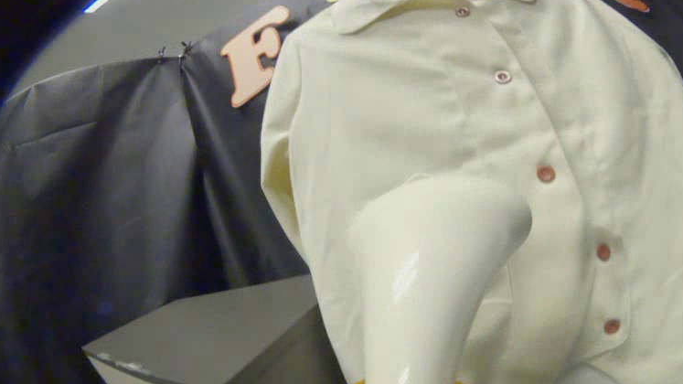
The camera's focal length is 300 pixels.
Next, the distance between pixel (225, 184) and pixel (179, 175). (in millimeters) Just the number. 140
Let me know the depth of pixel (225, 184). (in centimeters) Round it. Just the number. 72
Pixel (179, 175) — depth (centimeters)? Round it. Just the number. 71
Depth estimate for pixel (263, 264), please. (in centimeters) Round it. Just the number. 72
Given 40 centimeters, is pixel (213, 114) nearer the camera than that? no
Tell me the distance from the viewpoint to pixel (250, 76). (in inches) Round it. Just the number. 27
